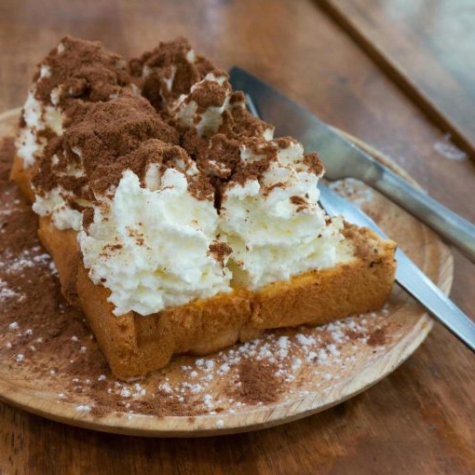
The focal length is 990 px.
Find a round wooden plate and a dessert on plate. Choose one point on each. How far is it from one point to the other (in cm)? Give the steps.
Round wooden plate: pixel (99, 393), depth ≈ 34.4 cm
Dessert on plate: pixel (182, 208), depth ≈ 35.6 cm
Difference in the image plane ≈ 7.0 cm
Depth difference = 35.6 − 34.4 = 1.2 cm
Total distance = √(difference in the image plane² + depth difference²) = √(7.0² + 1.2²) = 7.1 cm
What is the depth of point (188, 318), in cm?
35.7
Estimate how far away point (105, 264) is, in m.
0.350
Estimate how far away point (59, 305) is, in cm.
38.4
